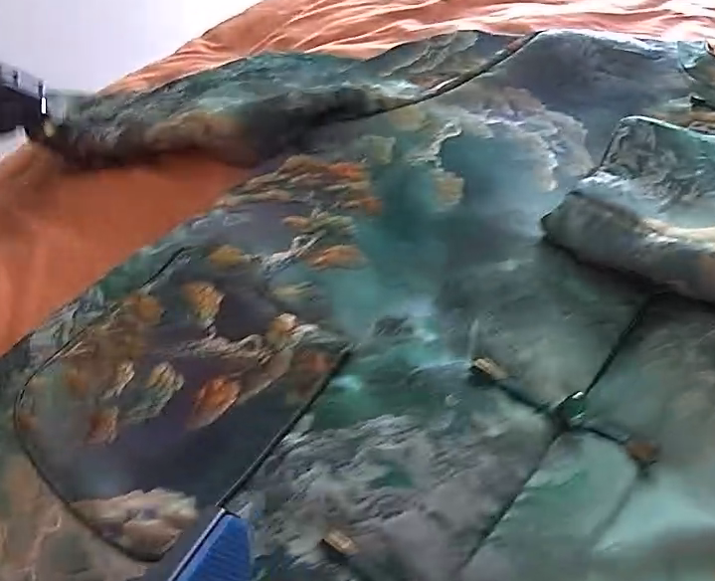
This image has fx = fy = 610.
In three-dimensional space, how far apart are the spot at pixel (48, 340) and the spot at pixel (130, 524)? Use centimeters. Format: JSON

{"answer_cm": 13.8}

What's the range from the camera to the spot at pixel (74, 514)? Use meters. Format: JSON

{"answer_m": 0.233}

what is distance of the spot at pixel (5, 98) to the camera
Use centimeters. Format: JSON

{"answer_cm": 41.3}

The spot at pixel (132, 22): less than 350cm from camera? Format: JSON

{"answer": true}

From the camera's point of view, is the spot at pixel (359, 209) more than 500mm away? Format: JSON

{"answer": false}

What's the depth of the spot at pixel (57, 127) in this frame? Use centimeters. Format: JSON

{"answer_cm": 53.4}

